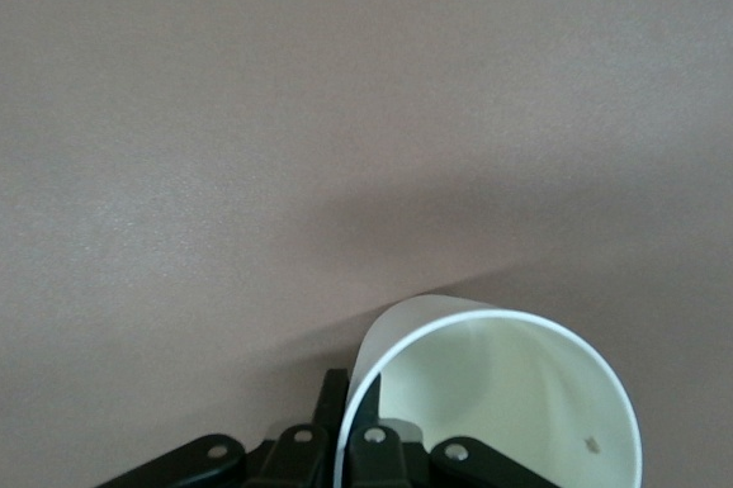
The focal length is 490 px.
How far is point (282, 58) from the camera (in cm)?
19.4
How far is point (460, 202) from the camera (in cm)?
20.1
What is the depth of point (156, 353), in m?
0.192
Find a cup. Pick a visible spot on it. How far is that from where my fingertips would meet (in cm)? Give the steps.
Where the fingertips would meet: pixel (351, 416), depth ≈ 16.4 cm
Cup: pixel (506, 378), depth ≈ 19.0 cm
Ahead = object depth − fingertip depth = 19.0 − 16.4 = 2.6 cm
Right of the fingertips ≈ 5.9 cm
Down from the fingertips ≈ -0.5 cm
Distance = √(ahead² + right² + down²) = √(2.6² + 5.9² + (-0.5)²) = 6.5 cm
